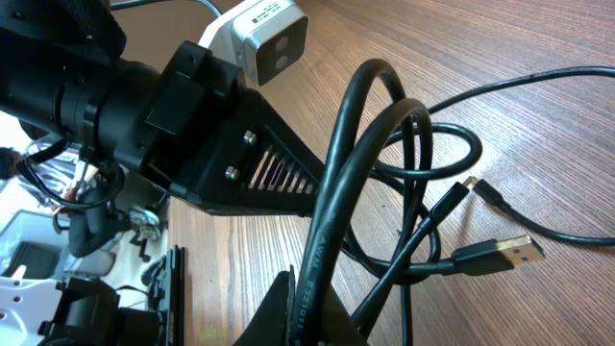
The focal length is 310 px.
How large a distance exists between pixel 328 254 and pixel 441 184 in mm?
261

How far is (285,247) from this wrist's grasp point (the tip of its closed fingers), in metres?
0.300

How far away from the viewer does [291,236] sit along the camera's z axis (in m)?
0.390

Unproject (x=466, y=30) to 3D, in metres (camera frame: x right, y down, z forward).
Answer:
(0.190, -0.166, 0.361)

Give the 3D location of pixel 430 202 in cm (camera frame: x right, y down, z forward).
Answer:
(11.8, 2.8, 29.1)

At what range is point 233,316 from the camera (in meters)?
0.392

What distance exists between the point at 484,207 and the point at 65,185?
2.671 metres

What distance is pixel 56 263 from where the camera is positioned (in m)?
2.461

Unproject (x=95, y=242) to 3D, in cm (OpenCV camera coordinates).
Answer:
(-137.1, 46.3, 202.8)

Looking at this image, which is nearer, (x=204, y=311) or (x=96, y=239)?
(x=204, y=311)

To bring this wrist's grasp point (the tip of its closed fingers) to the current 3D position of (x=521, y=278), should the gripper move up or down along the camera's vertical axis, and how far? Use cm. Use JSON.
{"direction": "down", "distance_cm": 4.1}

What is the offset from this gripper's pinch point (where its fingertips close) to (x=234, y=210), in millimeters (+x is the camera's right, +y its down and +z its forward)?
(-35, -15, 62)

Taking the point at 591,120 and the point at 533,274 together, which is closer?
the point at 533,274

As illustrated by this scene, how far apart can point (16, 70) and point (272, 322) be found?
0.614 feet

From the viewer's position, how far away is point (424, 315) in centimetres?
25.1

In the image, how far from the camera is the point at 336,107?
1.481 ft

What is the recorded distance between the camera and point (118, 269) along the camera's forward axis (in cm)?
258.8

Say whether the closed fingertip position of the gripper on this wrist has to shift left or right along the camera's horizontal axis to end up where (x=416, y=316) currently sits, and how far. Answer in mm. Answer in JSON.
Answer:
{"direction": "right", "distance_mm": 92}

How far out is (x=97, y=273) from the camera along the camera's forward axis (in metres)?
2.558

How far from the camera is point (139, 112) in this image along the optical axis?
0.132 meters

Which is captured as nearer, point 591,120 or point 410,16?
point 591,120

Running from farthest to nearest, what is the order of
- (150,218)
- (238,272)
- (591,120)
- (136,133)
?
(150,218) > (238,272) > (591,120) > (136,133)

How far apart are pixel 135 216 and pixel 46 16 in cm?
249.9

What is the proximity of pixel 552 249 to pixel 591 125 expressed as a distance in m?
0.103

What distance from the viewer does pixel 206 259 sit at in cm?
49.1

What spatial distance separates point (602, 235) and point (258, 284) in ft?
1.080

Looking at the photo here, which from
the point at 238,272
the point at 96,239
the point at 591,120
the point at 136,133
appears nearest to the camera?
the point at 136,133
